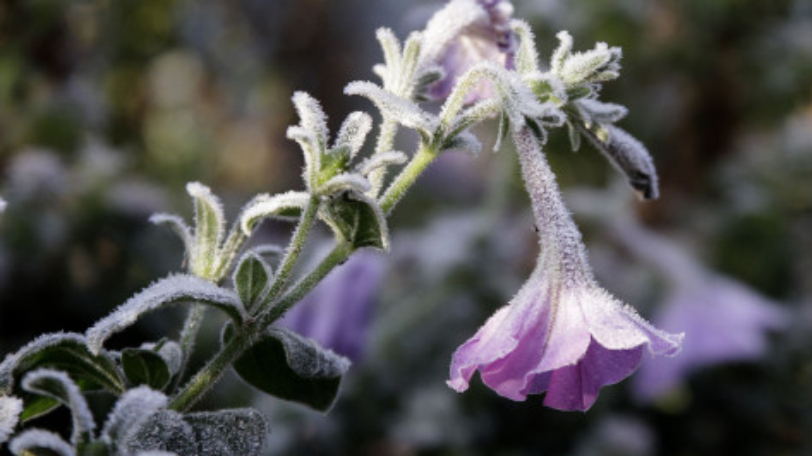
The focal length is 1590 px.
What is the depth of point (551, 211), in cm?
32.5
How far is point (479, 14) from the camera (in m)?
0.353
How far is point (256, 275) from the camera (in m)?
0.322
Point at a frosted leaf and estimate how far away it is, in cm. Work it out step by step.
Location: (163, 299)
Opposite edges: (88, 330), (232, 292)
Apparent size = sqrt((232 - 88)^2 + (330 - 292)^2) = 149 px
True size: about 2.8 cm
Depth = focal length * true size / apparent size = 1590 * 2.8 / 149 = 29.9 cm
